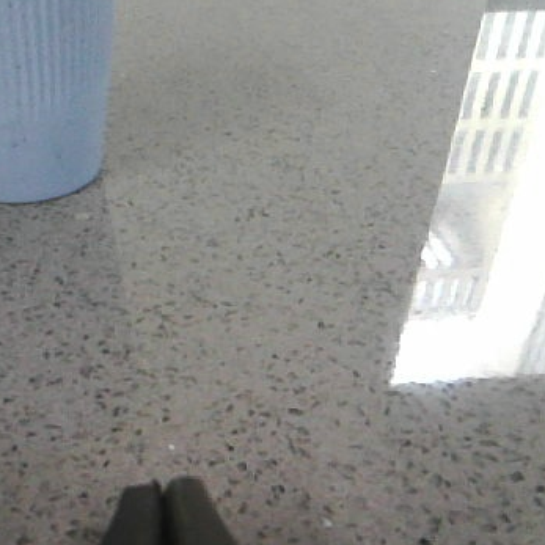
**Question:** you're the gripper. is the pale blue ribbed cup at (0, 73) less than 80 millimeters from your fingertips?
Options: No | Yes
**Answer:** No

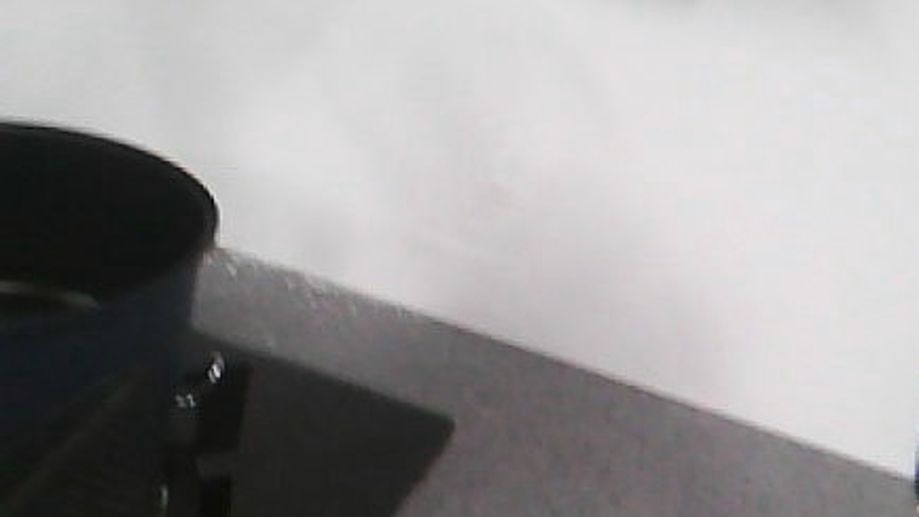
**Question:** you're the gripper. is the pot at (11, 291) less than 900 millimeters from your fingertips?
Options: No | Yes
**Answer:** Yes

